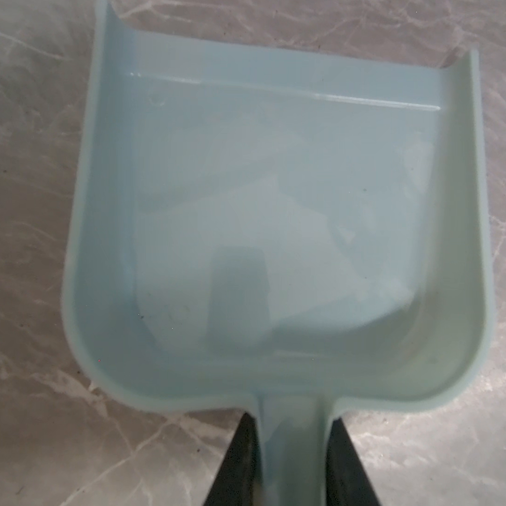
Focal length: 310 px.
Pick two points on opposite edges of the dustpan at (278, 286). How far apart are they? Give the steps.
Real span ≈ 12.6 cm
Edge pixels: (257, 467), (307, 52)
Span in the image = √((307 − 257)² + (467 − 52)²) = 418 px
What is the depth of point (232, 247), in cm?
10.9
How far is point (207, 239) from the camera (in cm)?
10.9
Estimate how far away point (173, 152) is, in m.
0.109
